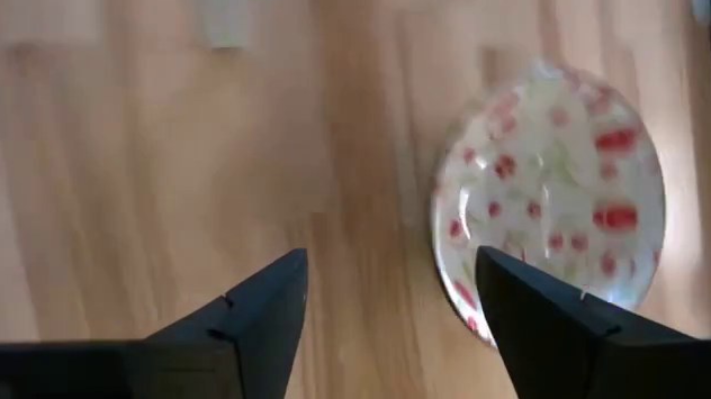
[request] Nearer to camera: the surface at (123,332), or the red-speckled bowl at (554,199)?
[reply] The surface at (123,332).
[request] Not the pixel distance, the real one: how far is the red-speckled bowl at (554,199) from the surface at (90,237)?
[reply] 0.214 metres.
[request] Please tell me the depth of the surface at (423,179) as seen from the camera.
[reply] 0.190 metres.
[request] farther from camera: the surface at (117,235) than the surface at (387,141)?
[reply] Nope.
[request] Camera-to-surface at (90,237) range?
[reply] 0.151 metres.
